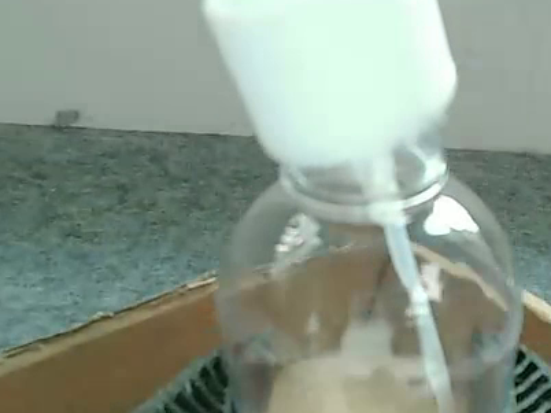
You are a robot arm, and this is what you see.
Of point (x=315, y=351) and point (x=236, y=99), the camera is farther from point (x=236, y=99).
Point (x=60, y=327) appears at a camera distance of 7.7in.
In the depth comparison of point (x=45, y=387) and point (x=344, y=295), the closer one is point (x=344, y=295).
